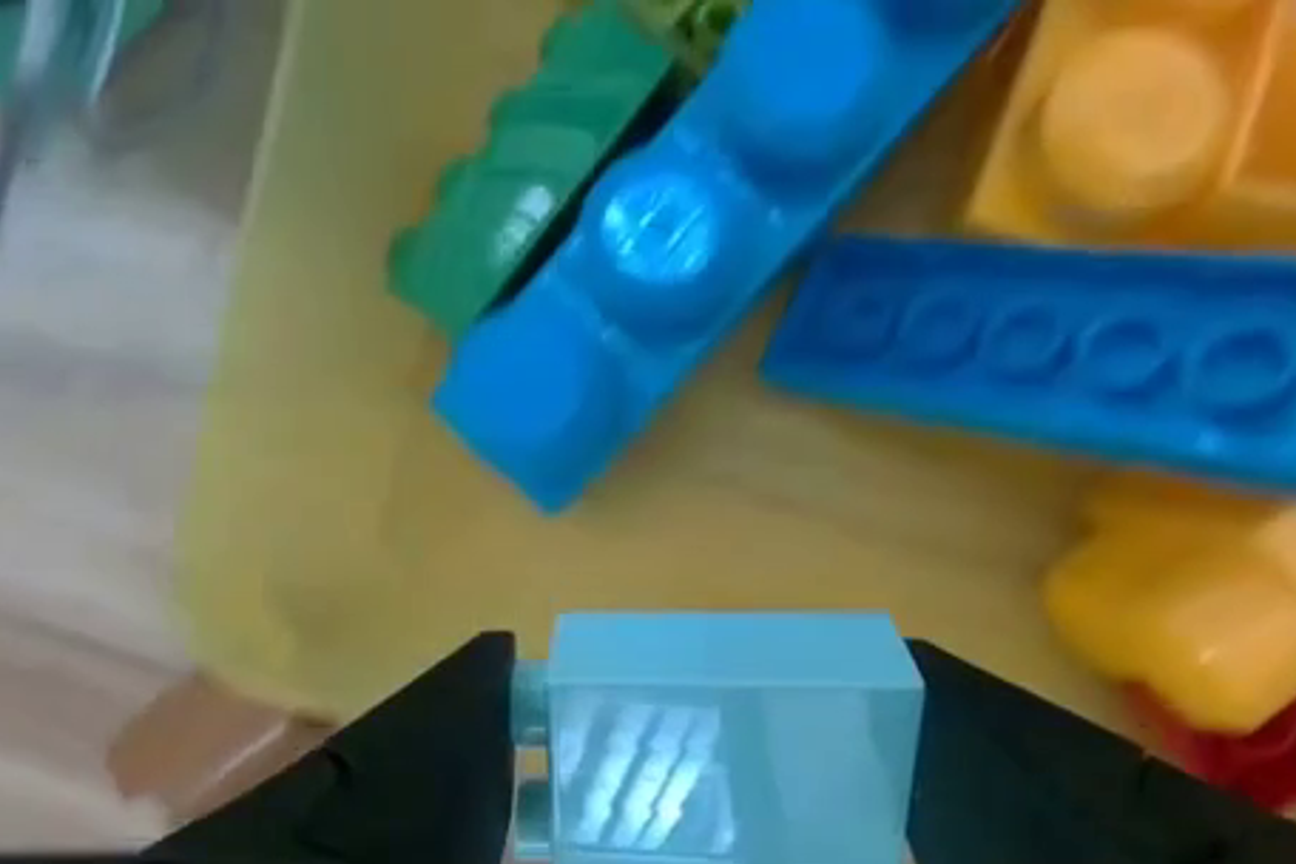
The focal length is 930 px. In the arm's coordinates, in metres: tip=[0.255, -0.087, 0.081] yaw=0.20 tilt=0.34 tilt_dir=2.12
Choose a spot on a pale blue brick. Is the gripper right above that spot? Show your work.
Pale blue brick: pixel (723, 768)
Where the gripper would land: (707, 672)
Offset right in the image ~ 0.002 m
Offset up in the image ~ -0.006 m
Image right, in the arm's axes = (cos(yaw), sin(yaw)) = (cos(0.20), sin(0.20)) = (0.980, 0.199)
Image up, in the arm's axes = (-sin(yaw), cos(yaw)) = (-0.199, 0.980)
Move = offset right * image right + offset up * image up = 0.002 * (0.980, 0.199) + (-0.006) * (-0.199, 0.980) = (0.003, -0.005) m
Target = tip + move = (0.255, -0.087) + (0.003, -0.005) = (0.258, -0.092) m
Length of the move = sqrt(0.003**2 + (-0.005)**2) = 0.006 m
Lined up (within 0.02 m)? 0.006 < 0.02, so yes
